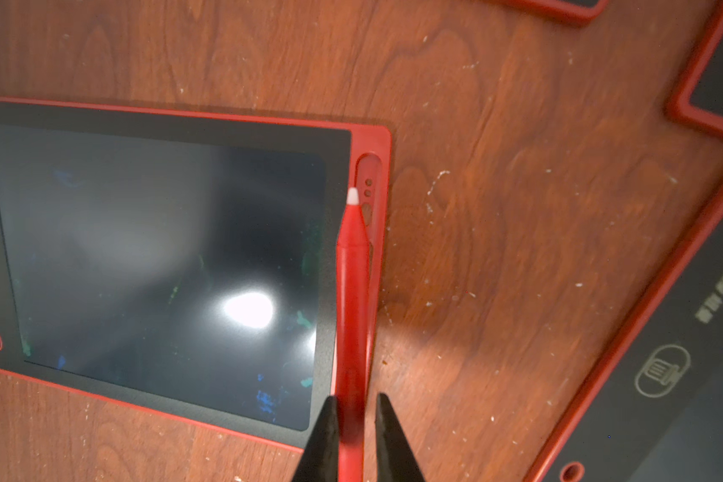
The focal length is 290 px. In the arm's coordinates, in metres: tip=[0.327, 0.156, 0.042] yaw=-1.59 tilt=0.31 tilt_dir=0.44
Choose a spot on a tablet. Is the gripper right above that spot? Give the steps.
Tablet: pixel (163, 128)
Where the gripper would land: (374, 362)
Offset right in the picture ≈ -0.088 m
Offset up in the picture ≈ 0.091 m
Picture right, in the arm's axes = (cos(yaw), sin(yaw)) = (cos(-1.59), sin(-1.59)) = (-0.019, -1.000)
Picture up, in the arm's axes = (-sin(yaw), cos(yaw)) = (1.000, -0.019)
Move = offset right · picture right + offset up · picture up = -0.088 · (-0.019, -1.000) + 0.091 · (1.000, -0.019) = (0.093, 0.086) m
New position = tip + move = (0.327, 0.156) + (0.093, 0.086) = (0.420, 0.242) m
Length of the move = √(0.093² + 0.086²) = 0.127 m
Lined up (within 0.02 m)? 0.127 ≥ 0.02, so no
